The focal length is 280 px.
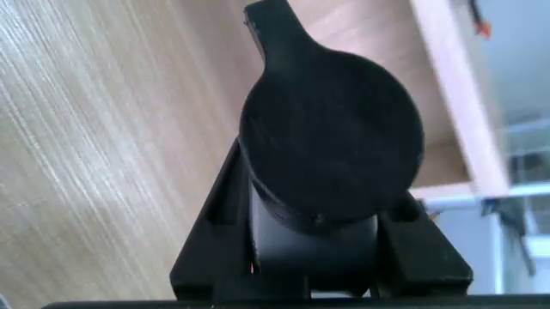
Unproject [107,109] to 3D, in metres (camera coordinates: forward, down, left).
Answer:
(0.281, -0.044, 0.170)

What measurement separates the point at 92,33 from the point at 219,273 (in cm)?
31.6

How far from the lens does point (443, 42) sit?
26.0 cm

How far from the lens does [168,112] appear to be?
12.91 inches

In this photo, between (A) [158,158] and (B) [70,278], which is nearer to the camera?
(B) [70,278]

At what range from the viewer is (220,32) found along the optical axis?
0.414 meters

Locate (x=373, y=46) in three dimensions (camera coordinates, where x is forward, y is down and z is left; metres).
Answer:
(0.443, -0.168, -0.156)

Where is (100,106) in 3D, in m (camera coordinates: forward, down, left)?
(0.277, -0.047, 0.175)

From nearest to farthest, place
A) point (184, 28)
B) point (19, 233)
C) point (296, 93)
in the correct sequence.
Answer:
1. point (296, 93)
2. point (19, 233)
3. point (184, 28)

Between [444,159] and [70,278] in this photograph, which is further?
[444,159]

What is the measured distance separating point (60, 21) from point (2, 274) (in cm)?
22.5

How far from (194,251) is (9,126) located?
251 millimetres

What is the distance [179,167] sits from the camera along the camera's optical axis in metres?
0.324

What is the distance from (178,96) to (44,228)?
0.188 metres

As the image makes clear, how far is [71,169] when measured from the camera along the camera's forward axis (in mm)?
250

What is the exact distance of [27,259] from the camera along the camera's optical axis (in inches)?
8.57

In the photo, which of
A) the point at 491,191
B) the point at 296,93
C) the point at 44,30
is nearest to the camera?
the point at 296,93

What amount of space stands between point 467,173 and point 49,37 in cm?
45.5

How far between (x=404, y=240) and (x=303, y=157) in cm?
4.6

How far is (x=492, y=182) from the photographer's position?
29.3 cm

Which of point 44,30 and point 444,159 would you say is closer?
point 44,30

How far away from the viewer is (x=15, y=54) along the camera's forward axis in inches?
9.35

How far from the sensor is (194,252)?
75mm
